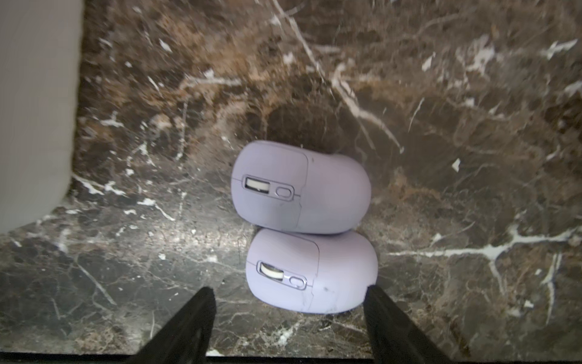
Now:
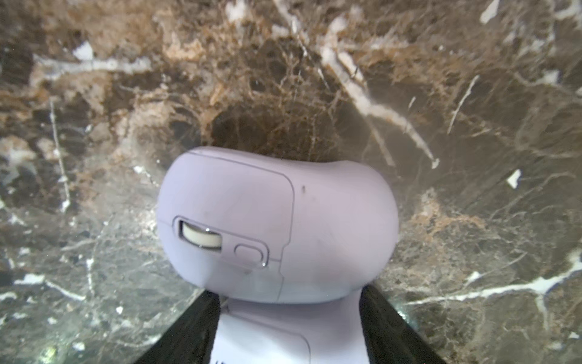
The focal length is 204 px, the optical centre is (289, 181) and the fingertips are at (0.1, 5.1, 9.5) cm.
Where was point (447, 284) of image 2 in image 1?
[417, 241]
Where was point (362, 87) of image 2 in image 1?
[354, 100]
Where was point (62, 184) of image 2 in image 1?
[181, 143]
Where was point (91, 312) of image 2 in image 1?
[175, 230]
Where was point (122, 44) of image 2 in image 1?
[228, 71]
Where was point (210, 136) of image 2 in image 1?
[266, 122]
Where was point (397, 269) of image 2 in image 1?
[380, 224]
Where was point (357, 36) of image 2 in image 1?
[351, 73]
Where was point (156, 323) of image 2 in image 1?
[214, 245]
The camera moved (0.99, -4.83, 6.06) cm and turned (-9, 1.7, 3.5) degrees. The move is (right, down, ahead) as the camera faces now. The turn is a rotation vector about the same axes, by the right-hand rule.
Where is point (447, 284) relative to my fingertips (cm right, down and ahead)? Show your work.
Same point in image 1: (417, 241)
Lens distortion: small
Corrected for the turn = (417, 241) rotated by (9, -1.7, -3.5) degrees = (407, 199)
Parallax in y = 199 − 284 = -85 px
Pixels from centre = 199 − 181 = 18 px
Depth = (focal length × move down − pixels from centre × move ahead) ÷ parallax = (204 × (-4.83) − 18 × 6.06) ÷ (-85) = (-985.32 − 109.08) ÷ (-85) = -1094.4 ÷ (-85) = 12.9 cm
Right of the camera ≈ 10.1 cm
Down from the camera ≈ 6.1 cm
From the fingertips = (right, down, depth) − fingertips = (10.1, 6.1, 12.9) − (0.1, 5.1, 9.5) = (10.0, 1.0, 3.4) cm
Between the fingers? no
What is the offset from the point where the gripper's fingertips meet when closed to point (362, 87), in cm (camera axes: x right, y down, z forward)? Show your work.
Same point in image 1: (354, 100)
Lens distortion: small, but non-square pixels can throw off triangulation
Depth by eye ≈ 9.5 cm
Right of the camera ≈ 3.4 cm
Down from the camera ≈ -4.1 cm
From the fingertips = (right, down, depth) − fingertips = (3.4, -4.1, 9.5) − (0.1, 5.1, 9.5) = (3.3, -9.2, 0.0) cm
Between the fingers? no
